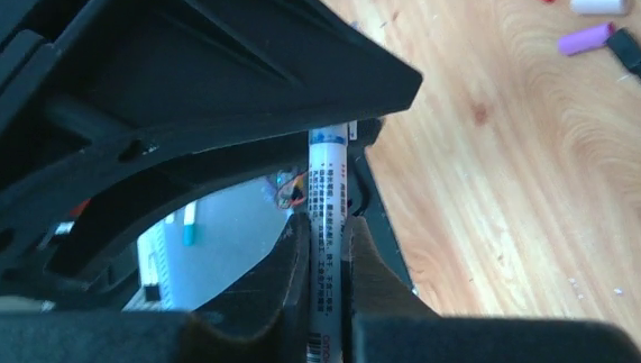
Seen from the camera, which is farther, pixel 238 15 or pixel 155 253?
pixel 155 253

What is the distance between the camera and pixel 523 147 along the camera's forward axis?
307 millimetres

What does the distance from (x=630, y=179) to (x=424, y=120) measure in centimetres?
15.9

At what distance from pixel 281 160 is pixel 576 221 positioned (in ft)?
0.656

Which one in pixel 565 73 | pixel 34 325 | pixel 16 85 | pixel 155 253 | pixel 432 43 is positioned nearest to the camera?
pixel 34 325

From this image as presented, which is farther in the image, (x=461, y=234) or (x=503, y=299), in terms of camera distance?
(x=461, y=234)

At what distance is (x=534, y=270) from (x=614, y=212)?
0.200 feet

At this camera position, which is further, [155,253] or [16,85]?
[155,253]

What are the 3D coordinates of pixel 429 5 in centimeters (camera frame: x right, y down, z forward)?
(8.9, -14.3, 38.1)

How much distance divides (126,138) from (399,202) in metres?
0.306

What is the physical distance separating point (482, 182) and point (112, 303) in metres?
2.046

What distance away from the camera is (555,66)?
0.293 m

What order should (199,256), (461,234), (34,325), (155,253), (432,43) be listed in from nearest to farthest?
(34,325) < (461,234) < (432,43) < (199,256) < (155,253)

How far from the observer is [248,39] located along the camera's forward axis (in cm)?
12.7

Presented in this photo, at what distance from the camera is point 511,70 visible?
31.7cm

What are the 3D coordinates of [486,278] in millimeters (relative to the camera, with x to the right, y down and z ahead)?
(114, 66, 325)

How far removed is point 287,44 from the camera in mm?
134

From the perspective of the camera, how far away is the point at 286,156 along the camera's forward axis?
0.170 m

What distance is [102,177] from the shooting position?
115 mm

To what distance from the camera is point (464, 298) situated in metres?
0.338

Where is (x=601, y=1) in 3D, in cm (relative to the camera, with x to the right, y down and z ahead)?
(16.1, -10.3, 26.1)

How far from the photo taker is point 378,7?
1.407 ft

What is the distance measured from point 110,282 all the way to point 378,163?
2037mm
